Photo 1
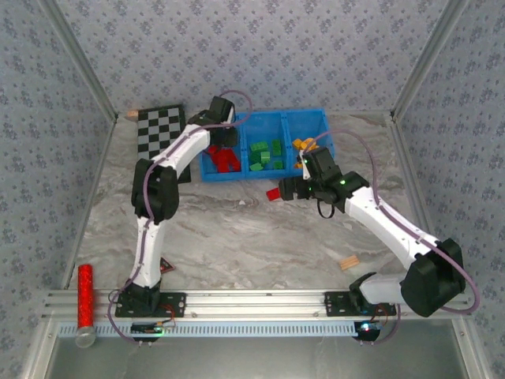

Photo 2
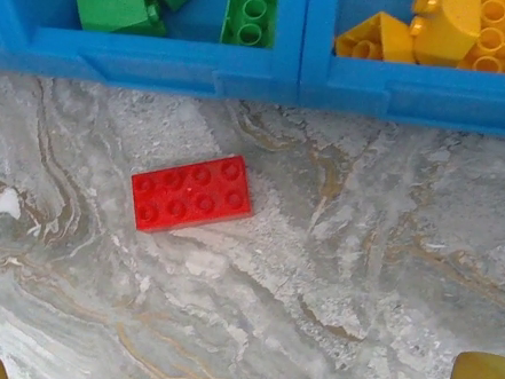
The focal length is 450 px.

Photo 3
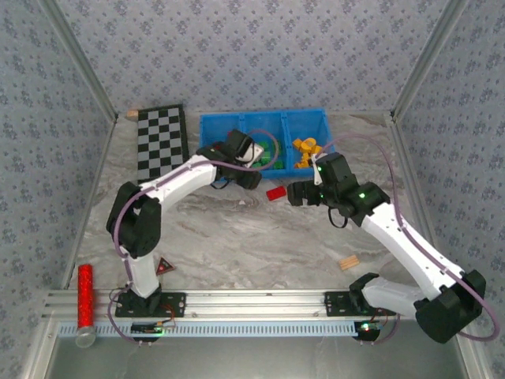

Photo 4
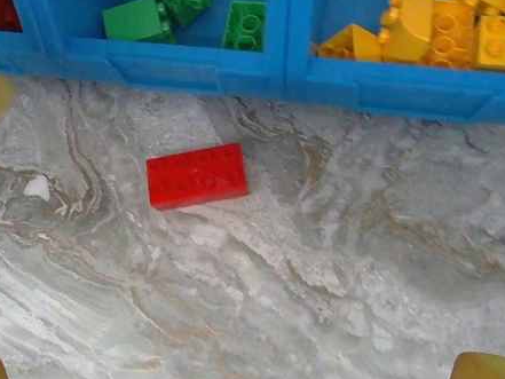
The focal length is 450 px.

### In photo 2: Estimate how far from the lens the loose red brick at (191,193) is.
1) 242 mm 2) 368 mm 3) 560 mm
1

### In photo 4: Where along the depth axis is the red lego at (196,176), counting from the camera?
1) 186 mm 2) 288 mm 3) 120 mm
2

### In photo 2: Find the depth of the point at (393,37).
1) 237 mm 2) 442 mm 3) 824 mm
1

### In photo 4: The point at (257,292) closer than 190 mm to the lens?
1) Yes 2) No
2

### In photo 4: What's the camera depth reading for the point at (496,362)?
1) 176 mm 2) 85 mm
2

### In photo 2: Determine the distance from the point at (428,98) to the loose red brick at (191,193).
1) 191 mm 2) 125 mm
2

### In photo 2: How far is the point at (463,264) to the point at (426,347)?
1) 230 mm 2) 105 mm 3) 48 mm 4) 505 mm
3

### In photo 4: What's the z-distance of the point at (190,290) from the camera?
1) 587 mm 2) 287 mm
2

